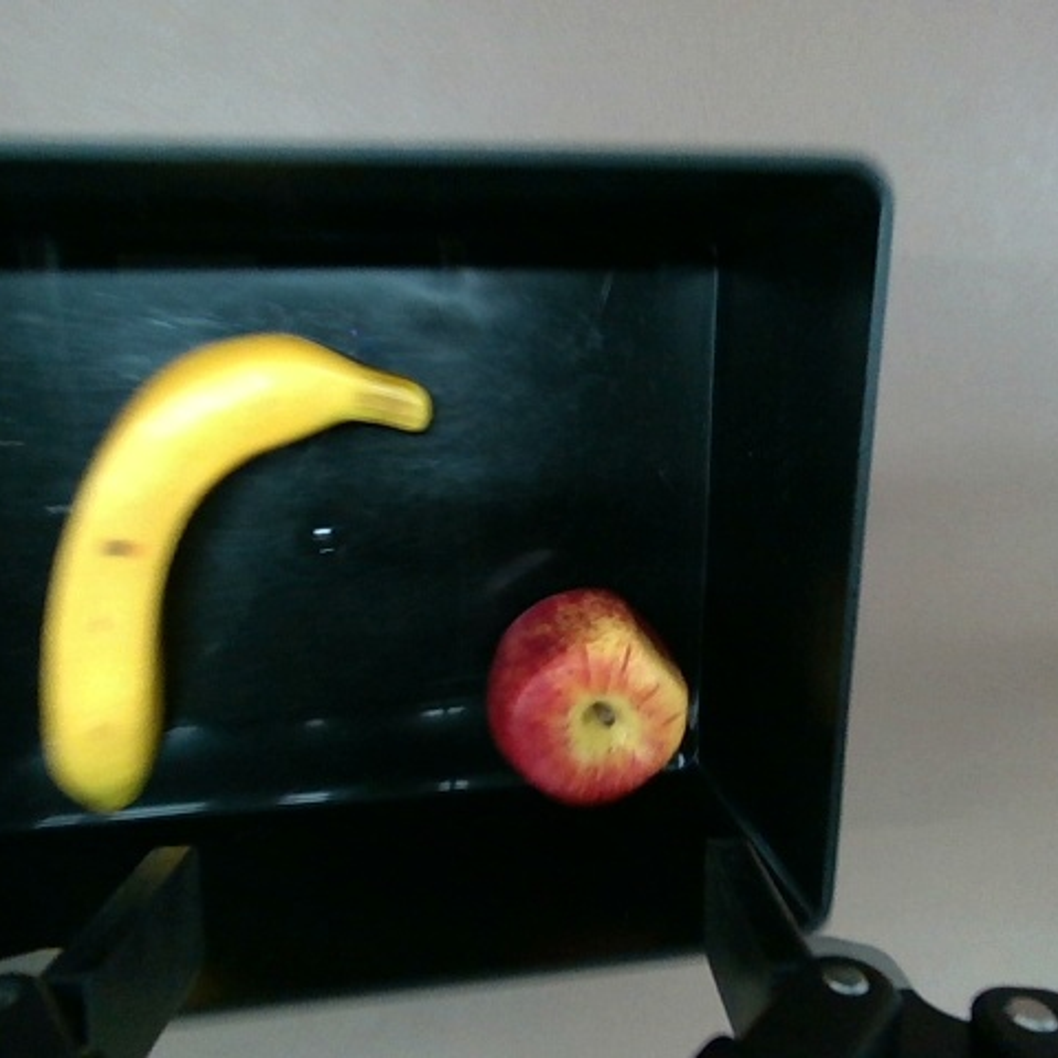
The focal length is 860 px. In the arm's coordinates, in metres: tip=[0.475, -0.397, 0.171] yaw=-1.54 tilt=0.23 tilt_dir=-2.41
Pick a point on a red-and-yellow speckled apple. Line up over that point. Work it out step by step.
Red-and-yellow speckled apple: at (585, 695)
Going straight down, the gripper lands at: (417, 584)
Gap right in the image ≈ 0.051 m
Gap up in the image ≈ -0.022 m
Image right, in the arm's axes = (cos(yaw), sin(yaw)) = (cos(-1.54), sin(-1.54)) = (0.031, -1.000)
Image up, in the arm's axes = (-sin(yaw), cos(yaw)) = (1.000, 0.031)
Move = gap right * image right + gap up * image up = 0.051 * (0.031, -1.000) + (-0.022) * (1.000, 0.031) = (-0.020, -0.052) m
Goal = tip + move = (0.475, -0.397) + (-0.020, -0.052) = (0.455, -0.449) m
Length of the move = sqrt((-0.020)^2 + (-0.052)^2) = 0.056 m
Lined up already (within 0.02 m)? 0.056 >= 0.02, so no
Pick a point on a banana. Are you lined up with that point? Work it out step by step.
Banana: at (236, 397)
Going straight down, the gripper lands at: (417, 584)
Gap right in the image ≈ -0.056 m
Gap up in the image ≈ 0.078 m
Image right, in the arm's axes = (cos(yaw), sin(yaw)) = (cos(-1.54), sin(-1.54)) = (0.031, -1.000)
Image up, in the arm's axes = (-sin(yaw), cos(yaw)) = (1.000, 0.031)
Move = gap right * image right + gap up * image up = -0.056 * (0.031, -1.000) + 0.078 * (1.000, 0.031) = (0.076, 0.058) m
Goal = tip + move = (0.475, -0.397) + (0.076, 0.058) = (0.551, -0.339) m
Length of the move = sqrt(0.076^2 + 0.058^2) = 0.096 m
Lined up (within 0.02 m)? 0.096 >= 0.02, so no
